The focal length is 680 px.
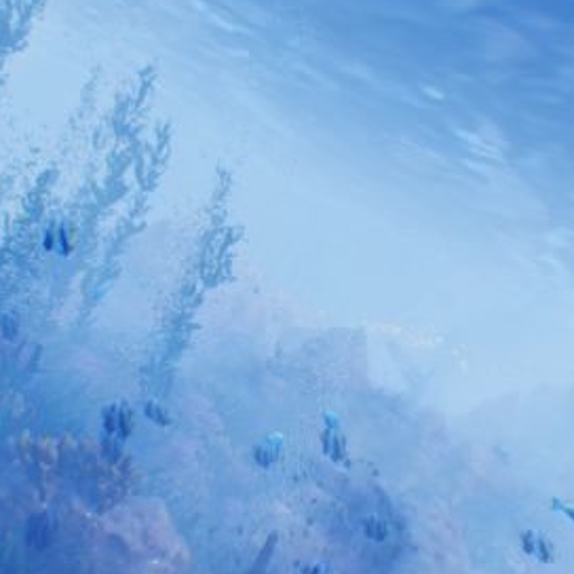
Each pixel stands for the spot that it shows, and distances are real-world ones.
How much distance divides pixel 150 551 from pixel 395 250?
65012 mm

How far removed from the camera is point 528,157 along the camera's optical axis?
23.6m

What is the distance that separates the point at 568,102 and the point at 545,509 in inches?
513

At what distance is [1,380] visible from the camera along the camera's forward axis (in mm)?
12728

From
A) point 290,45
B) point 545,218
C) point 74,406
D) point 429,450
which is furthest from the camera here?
point 545,218

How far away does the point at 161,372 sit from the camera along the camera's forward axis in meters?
15.9

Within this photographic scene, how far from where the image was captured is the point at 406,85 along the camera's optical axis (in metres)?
22.6

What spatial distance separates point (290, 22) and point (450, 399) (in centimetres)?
5069

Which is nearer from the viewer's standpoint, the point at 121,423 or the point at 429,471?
the point at 121,423

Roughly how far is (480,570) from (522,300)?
50.0 m

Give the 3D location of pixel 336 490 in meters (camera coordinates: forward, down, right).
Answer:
(16.43, 5.04, 1.21)

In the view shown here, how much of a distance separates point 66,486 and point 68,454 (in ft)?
4.38

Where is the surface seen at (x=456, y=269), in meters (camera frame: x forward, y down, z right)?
(66.46, -1.61, 16.65)

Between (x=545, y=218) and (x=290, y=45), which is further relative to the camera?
(x=545, y=218)

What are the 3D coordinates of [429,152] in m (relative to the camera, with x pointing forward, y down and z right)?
(29.46, -5.72, 6.15)

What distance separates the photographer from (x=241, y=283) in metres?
31.3

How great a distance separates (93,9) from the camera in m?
33.9

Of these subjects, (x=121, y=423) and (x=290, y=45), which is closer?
(x=121, y=423)

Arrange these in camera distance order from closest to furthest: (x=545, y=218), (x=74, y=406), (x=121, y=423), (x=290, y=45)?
(x=121, y=423)
(x=74, y=406)
(x=290, y=45)
(x=545, y=218)

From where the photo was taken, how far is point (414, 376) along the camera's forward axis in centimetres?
3704

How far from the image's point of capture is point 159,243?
102 ft

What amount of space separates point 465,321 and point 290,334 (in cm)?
3989

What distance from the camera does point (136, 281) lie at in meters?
30.6
